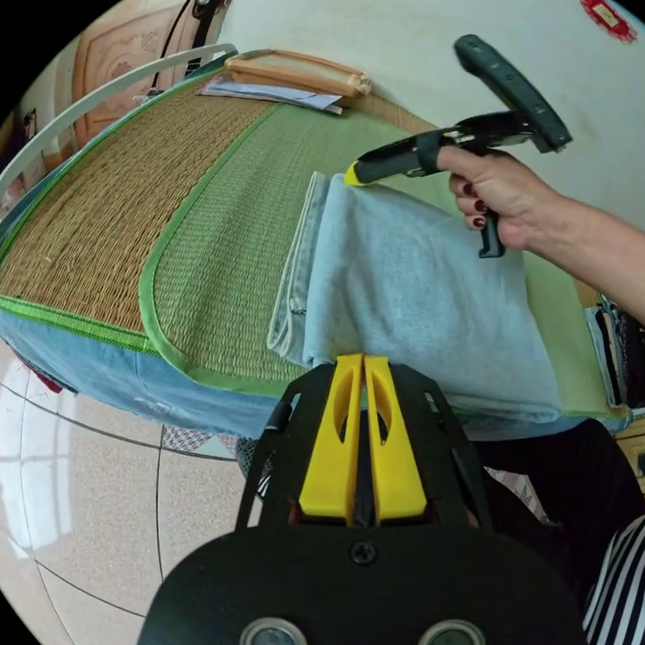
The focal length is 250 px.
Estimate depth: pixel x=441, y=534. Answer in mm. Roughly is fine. 38 mm.
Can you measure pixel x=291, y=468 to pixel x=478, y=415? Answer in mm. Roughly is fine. 288 mm.
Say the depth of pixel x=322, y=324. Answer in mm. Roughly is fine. 193 mm.
